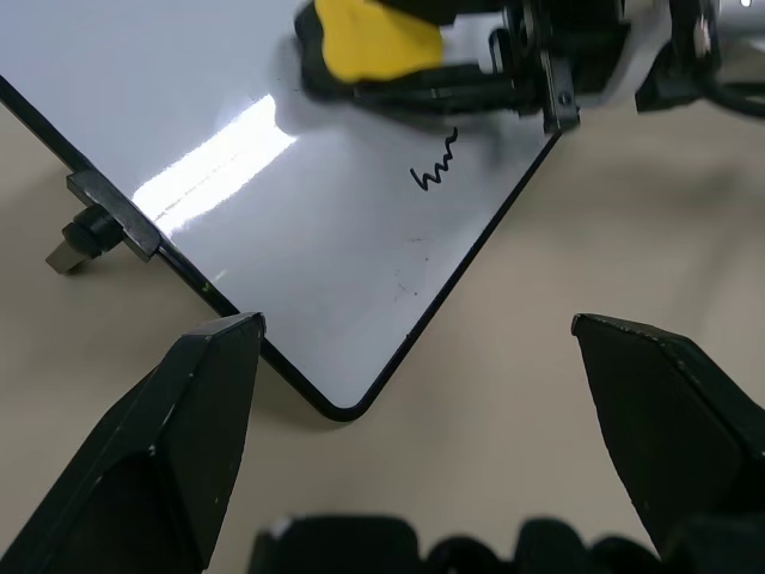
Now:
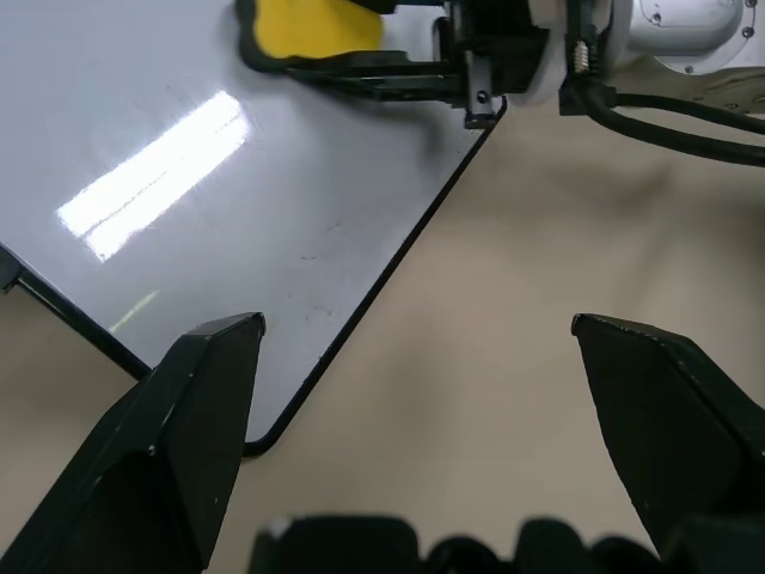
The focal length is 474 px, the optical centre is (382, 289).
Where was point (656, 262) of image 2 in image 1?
[753, 252]
